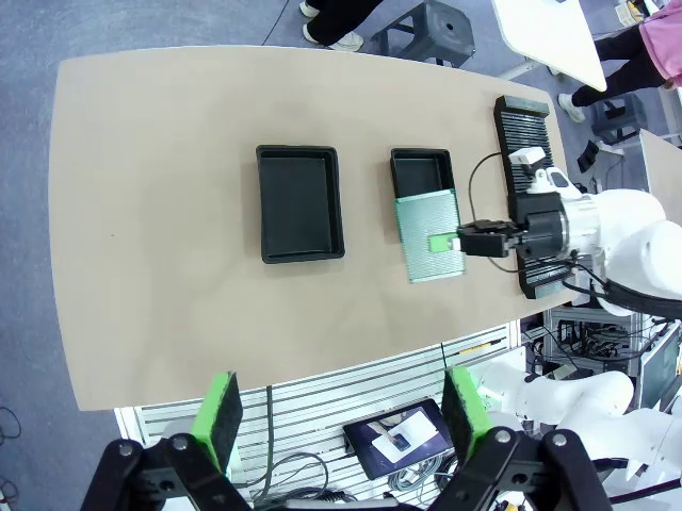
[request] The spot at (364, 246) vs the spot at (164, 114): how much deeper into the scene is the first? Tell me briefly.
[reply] By about 5.4 inches.
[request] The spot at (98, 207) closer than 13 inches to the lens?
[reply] No.
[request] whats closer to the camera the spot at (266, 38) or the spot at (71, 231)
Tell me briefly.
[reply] Going with the spot at (71, 231).
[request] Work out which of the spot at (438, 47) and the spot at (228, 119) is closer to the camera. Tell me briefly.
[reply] Going with the spot at (228, 119).
